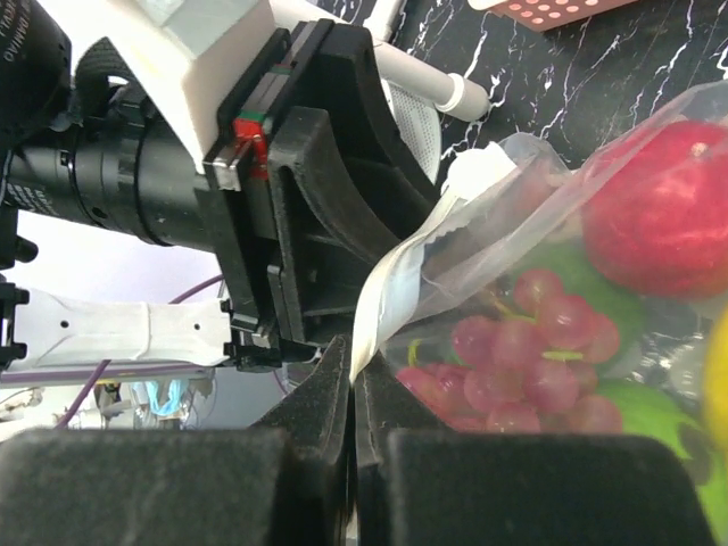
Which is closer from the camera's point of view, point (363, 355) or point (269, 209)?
point (363, 355)

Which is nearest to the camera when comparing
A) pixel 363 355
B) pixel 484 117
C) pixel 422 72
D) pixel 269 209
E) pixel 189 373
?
pixel 363 355

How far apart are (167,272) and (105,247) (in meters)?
0.108

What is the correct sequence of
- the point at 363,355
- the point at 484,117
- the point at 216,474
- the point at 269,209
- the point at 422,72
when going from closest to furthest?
the point at 216,474
the point at 363,355
the point at 269,209
the point at 422,72
the point at 484,117

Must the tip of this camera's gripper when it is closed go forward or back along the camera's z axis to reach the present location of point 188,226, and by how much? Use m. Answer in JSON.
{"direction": "forward", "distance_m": 0.021}

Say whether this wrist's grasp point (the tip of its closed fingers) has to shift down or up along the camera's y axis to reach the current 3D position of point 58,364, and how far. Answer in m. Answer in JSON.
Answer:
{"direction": "down", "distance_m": 0.060}

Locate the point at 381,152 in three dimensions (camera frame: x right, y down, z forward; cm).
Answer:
(0.6, -4.2, 17.3)

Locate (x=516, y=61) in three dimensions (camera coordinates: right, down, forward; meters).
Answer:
(0.136, -0.187, 0.438)

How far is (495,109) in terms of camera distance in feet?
1.485

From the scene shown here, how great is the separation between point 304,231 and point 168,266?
0.745 metres

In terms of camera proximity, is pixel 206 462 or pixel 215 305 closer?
pixel 206 462

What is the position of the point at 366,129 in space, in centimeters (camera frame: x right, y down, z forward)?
(0.1, -4.9, 16.7)

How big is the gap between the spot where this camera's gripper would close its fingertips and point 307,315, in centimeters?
4.1

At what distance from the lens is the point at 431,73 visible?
15.93 inches

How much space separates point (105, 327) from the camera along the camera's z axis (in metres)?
0.448

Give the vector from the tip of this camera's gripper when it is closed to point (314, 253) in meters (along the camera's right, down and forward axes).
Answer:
(-0.014, -0.027, 0.021)

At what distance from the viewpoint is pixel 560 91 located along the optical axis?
1.323 ft

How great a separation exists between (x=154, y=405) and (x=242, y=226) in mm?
848

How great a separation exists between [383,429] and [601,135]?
368 mm

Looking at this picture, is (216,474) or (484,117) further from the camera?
(484,117)

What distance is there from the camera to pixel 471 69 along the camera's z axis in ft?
1.571

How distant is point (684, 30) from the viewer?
13.20 inches

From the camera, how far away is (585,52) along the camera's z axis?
1.278ft

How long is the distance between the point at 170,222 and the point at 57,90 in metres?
0.051

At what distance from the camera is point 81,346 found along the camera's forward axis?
43.2 cm

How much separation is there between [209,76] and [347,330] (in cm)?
11.3

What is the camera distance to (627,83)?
1.187 ft
